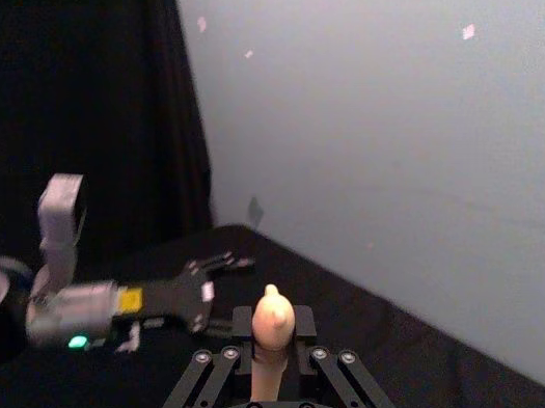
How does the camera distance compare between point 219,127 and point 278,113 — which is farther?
point 219,127

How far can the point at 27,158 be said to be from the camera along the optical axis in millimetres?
832

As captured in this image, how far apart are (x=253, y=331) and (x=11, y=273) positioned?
0.346m

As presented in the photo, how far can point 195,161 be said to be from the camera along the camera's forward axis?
3.325 feet

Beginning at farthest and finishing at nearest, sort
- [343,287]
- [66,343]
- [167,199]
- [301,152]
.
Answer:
[167,199] → [301,152] → [343,287] → [66,343]

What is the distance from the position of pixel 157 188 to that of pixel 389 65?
2.248 feet

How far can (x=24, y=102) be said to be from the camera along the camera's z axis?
0.810 meters

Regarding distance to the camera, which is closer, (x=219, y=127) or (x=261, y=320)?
(x=261, y=320)

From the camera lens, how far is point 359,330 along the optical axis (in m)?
0.548

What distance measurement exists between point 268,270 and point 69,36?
647mm

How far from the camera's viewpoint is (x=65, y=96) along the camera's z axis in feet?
2.797

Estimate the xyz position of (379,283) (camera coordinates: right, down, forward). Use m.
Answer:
(0.159, 0.119, 0.621)

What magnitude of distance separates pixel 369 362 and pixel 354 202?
0.751ft

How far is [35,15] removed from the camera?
0.793 metres

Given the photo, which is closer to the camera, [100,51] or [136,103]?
[100,51]

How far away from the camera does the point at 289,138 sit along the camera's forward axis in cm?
71.7

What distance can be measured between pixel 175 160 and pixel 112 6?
373 mm

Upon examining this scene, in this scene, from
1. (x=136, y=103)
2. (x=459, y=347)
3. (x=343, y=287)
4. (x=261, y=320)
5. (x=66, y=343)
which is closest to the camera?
(x=261, y=320)

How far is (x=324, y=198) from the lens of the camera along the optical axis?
0.678 metres

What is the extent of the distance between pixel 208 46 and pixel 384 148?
51.5 cm

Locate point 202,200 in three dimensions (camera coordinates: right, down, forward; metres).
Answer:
(-0.181, -0.009, 1.058)

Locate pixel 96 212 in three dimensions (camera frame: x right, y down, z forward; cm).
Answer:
(-41.1, 1.9, 93.3)

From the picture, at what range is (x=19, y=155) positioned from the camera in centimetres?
82.2
